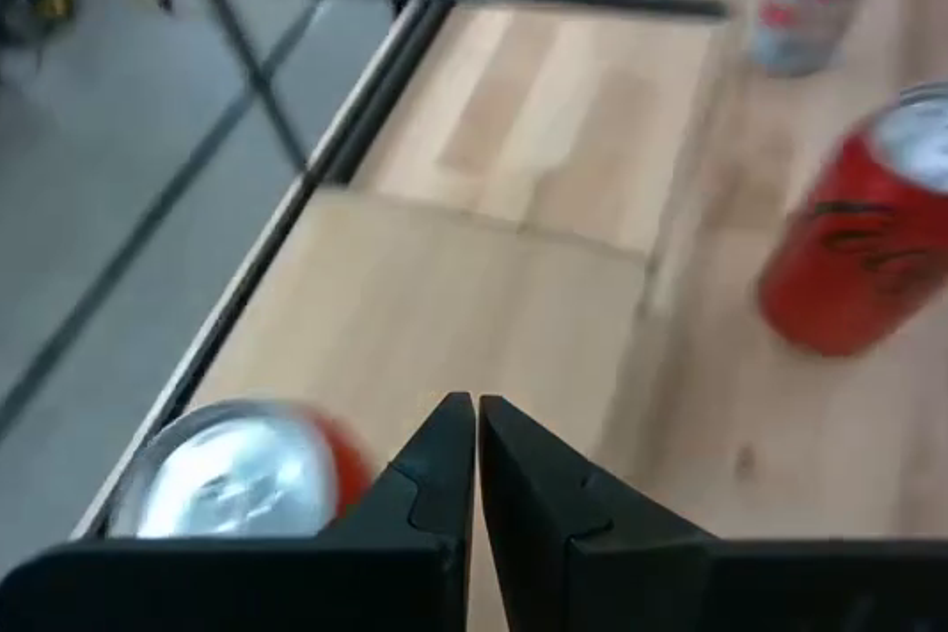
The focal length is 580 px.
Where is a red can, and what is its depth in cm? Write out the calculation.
Position in the image: (884, 235)
Endpoints: (834, 157), (941, 285)
Size in pixels = sqrt((941 - 834)^2 + (285 - 157)^2) = 167 px
True size ≈ 6.4 cm
Depth = focal length * true size / size in pixels = 580 * 6.4 / 167 = 22.2 cm
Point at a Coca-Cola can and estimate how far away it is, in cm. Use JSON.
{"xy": [801, 18], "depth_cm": 34.8}
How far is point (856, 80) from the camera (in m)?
0.369
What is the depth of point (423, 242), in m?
0.313
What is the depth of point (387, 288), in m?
0.303
